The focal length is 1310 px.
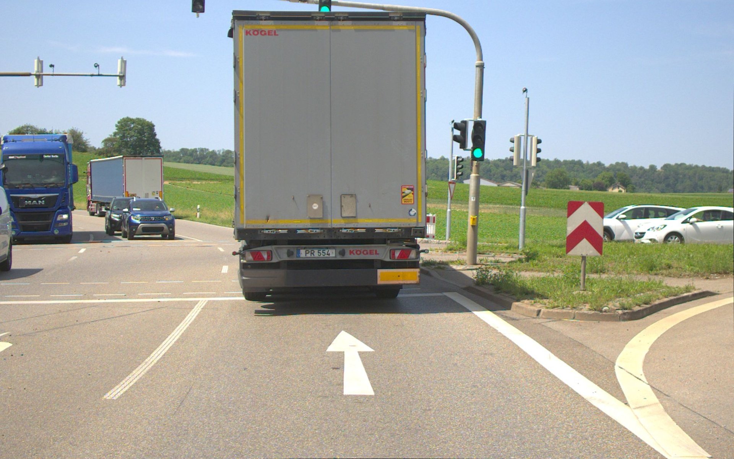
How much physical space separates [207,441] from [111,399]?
174 centimetres

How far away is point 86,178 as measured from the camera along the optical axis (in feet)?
155

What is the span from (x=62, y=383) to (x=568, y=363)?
15.7ft

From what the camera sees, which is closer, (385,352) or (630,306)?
(385,352)

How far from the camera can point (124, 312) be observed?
17815 mm

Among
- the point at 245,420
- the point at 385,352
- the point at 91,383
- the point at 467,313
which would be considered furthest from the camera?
the point at 467,313

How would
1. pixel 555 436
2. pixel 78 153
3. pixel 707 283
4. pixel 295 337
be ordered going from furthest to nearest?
pixel 78 153 > pixel 707 283 > pixel 295 337 > pixel 555 436

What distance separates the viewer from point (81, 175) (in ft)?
155

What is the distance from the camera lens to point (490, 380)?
11.4 m

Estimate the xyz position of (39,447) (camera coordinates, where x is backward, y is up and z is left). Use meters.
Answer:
(-8.13, -1.37, 2.02)

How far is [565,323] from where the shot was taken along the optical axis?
1600 centimetres

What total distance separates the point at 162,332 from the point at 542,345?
4.35 m

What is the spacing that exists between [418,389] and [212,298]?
971 cm

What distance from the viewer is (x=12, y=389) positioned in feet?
34.5

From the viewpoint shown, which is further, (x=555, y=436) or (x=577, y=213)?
(x=577, y=213)

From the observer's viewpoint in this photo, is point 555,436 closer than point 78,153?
Yes

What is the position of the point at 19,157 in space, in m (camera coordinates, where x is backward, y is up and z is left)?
(-47.10, 2.41, 12.40)

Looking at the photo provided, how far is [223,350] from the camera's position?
43.9 feet

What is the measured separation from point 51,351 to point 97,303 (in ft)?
21.0

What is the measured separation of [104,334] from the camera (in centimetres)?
1483

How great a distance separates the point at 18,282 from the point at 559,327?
39.5 ft

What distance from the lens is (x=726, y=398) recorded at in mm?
10706

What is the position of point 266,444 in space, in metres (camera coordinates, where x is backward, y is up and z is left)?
(-8.31, -1.38, 0.62)
